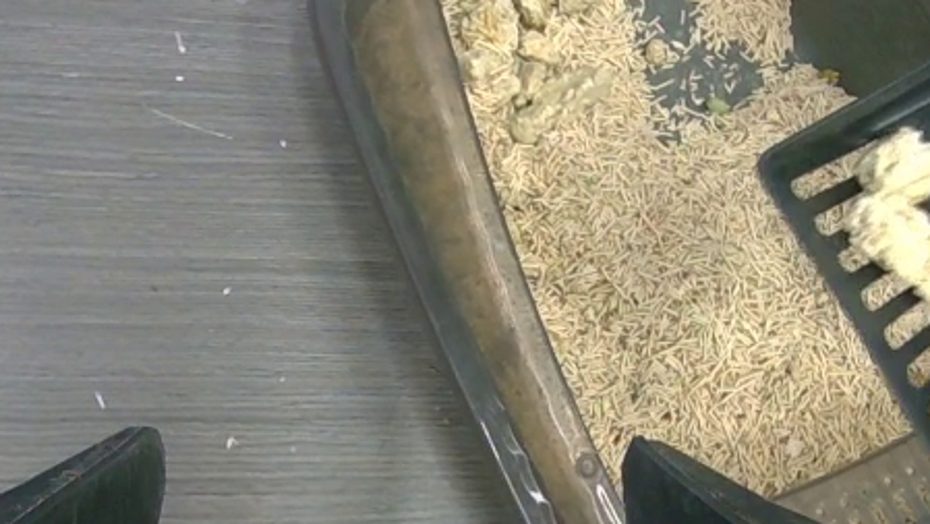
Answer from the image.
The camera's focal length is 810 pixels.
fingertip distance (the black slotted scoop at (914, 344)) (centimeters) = 14
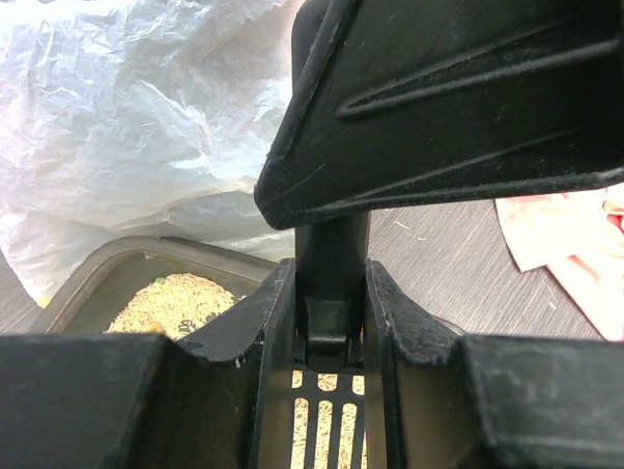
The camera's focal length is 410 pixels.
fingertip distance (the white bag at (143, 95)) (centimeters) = 15
